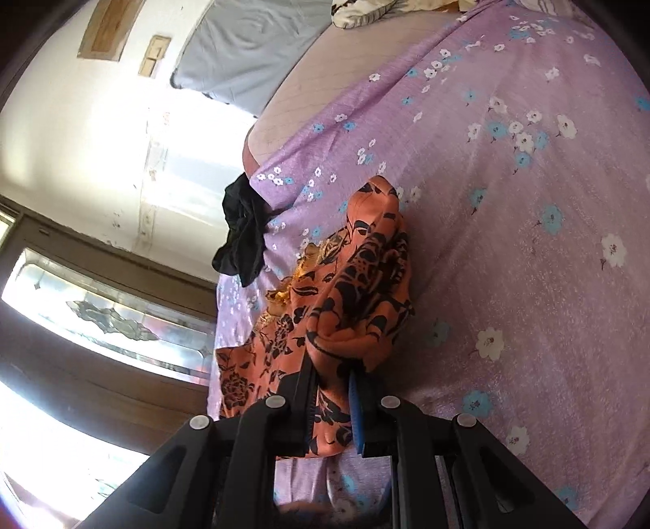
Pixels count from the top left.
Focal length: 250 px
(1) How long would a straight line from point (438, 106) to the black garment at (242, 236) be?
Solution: 22.5 in
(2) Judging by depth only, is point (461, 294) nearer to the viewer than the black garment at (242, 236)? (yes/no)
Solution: Yes
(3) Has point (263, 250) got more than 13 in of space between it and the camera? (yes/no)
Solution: Yes
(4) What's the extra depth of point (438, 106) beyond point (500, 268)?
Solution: 3.9 in
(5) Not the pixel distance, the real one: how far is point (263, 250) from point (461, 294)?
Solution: 21.0 in
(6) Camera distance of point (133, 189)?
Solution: 32.5 in
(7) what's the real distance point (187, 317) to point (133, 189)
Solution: 27.8 in
